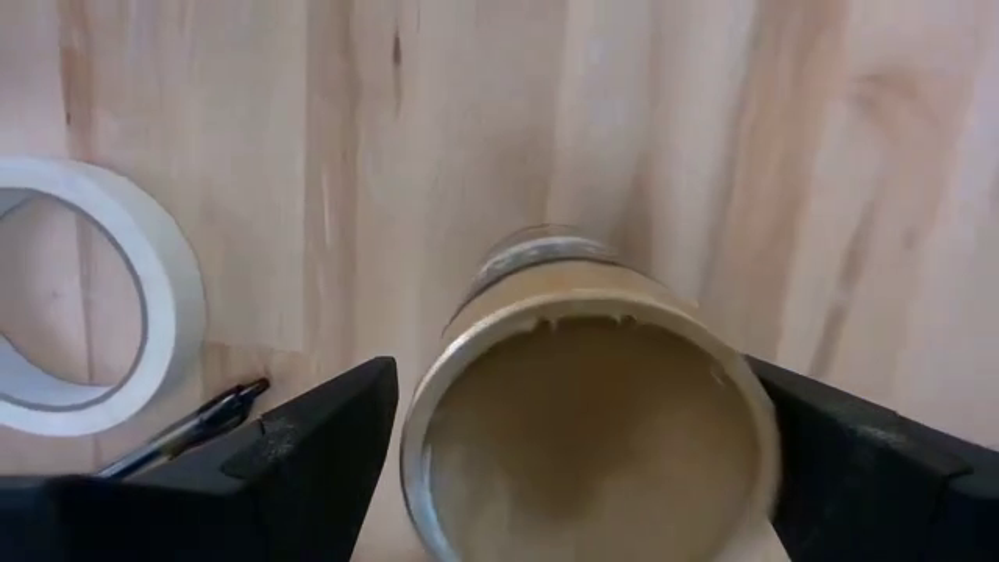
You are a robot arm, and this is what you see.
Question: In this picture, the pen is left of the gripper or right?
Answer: left

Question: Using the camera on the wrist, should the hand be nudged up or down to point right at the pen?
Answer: down

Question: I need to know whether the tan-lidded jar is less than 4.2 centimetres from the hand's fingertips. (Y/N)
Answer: Y

